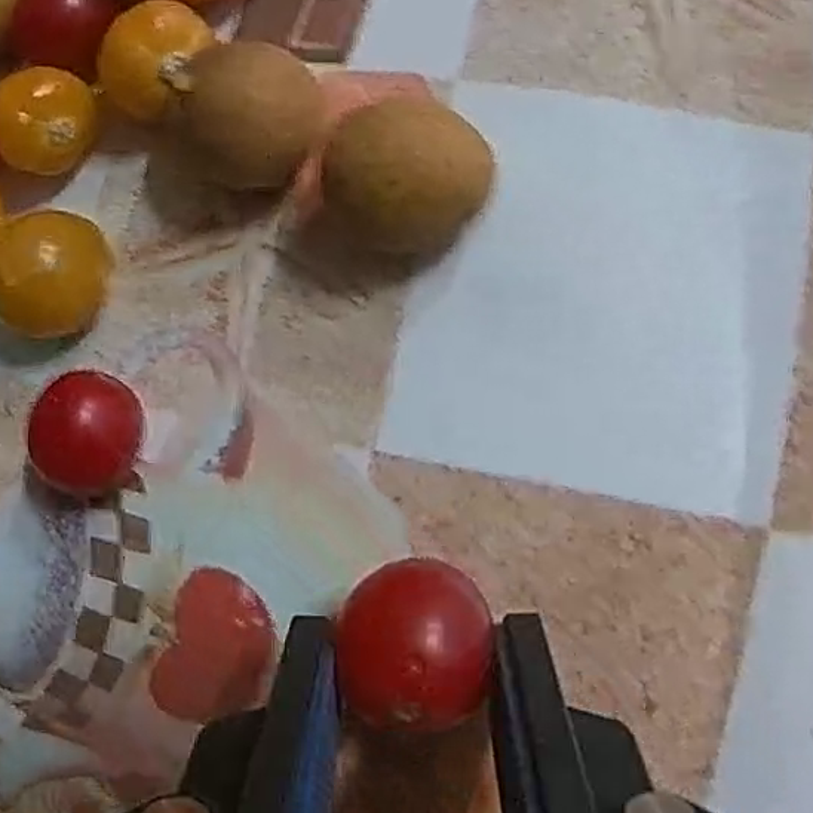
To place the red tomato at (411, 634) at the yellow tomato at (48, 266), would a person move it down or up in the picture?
Up.
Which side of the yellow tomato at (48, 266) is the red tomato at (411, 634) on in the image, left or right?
Right.
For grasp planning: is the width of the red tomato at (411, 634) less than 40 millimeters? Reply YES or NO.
YES.
